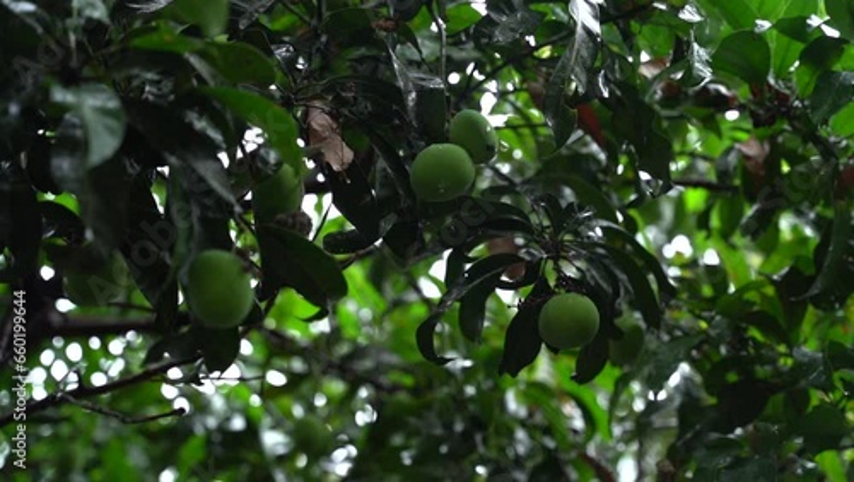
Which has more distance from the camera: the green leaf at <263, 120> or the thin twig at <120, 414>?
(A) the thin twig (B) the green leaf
(A)
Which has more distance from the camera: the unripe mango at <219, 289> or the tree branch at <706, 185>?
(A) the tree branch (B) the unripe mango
(A)
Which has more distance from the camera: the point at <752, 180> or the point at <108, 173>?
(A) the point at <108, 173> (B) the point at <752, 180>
(B)
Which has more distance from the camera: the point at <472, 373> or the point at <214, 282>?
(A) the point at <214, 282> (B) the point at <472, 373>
(B)
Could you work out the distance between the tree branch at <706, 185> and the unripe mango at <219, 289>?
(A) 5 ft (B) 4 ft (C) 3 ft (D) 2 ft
(B)
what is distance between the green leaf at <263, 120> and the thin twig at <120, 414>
2 ft.
